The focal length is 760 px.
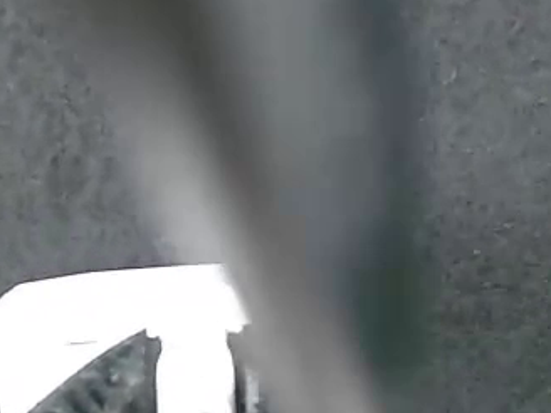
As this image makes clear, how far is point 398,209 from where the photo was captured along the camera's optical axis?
0.138 metres

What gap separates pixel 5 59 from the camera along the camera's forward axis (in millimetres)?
133

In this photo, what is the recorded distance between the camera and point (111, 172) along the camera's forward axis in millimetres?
138

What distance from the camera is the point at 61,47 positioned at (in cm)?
13.3

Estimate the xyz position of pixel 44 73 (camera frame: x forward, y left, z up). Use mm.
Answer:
(134, 40, 23)

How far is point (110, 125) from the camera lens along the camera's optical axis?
136 mm

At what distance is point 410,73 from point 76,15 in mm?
58

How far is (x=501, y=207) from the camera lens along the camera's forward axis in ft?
0.458

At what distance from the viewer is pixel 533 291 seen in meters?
0.143

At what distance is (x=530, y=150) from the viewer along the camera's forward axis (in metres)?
0.137

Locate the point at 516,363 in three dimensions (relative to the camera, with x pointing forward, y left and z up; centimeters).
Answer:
(14.6, -4.6, -3.0)

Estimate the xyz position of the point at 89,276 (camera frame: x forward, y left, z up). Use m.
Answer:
(0.140, 0.035, -0.013)

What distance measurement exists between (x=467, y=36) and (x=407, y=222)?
0.109ft

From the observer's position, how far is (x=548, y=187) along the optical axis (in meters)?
0.139

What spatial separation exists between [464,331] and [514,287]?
12 millimetres

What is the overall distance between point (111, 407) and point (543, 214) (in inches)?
3.28

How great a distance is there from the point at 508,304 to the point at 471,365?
0.045 ft
